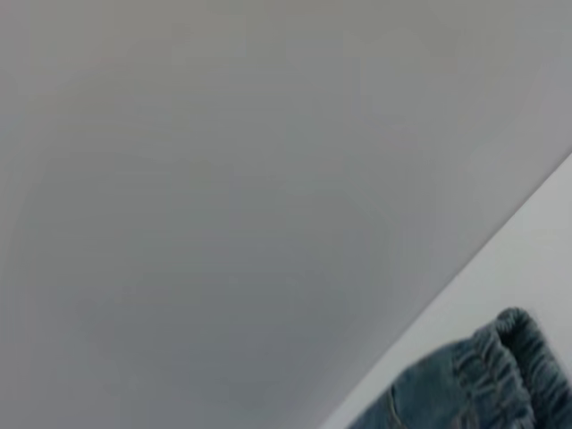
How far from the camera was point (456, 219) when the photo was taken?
41.6 centimetres

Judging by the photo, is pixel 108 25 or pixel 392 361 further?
pixel 392 361

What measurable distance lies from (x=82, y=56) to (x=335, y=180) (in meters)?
0.185

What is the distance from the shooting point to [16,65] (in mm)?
342

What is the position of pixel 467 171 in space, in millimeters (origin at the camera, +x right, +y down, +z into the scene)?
(128, -32, 395)

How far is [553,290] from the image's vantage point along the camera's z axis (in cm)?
33.4

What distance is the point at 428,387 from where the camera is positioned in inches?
14.87

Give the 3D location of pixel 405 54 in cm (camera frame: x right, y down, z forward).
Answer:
(7.2, -10.2, 34.5)

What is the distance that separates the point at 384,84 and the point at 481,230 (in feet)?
0.479

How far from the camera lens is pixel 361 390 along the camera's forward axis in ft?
1.601

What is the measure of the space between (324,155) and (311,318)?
15.2 cm

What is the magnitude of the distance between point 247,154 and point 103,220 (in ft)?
0.395

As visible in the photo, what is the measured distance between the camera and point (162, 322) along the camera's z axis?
463 millimetres

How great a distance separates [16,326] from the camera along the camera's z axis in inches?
17.85

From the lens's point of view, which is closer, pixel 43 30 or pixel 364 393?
pixel 43 30

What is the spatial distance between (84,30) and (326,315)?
28.1 centimetres

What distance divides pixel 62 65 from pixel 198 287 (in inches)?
7.67

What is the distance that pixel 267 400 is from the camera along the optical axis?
1.667ft

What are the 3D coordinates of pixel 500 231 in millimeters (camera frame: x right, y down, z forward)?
(158, 12, 411)

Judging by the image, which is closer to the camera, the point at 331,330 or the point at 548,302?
the point at 548,302

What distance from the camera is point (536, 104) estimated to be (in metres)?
0.371
